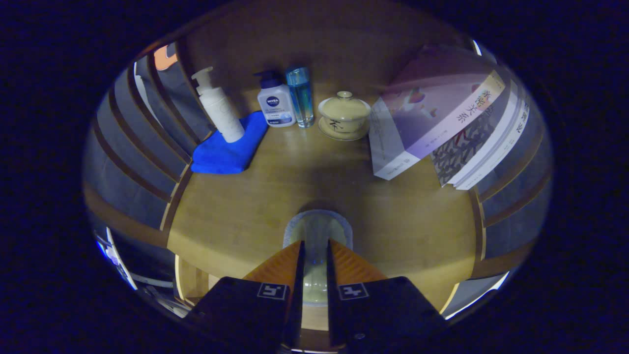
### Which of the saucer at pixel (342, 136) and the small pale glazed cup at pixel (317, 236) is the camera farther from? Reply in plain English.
The saucer, by depth.

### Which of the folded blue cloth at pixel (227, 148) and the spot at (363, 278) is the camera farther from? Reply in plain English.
The folded blue cloth at pixel (227, 148), by depth.

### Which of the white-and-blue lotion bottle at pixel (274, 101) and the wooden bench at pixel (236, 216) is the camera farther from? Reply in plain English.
The white-and-blue lotion bottle, by depth.

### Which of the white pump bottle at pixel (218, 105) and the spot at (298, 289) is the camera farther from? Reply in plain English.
The white pump bottle at pixel (218, 105), by depth.

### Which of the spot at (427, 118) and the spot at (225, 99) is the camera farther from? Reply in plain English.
The spot at (225, 99), by depth.

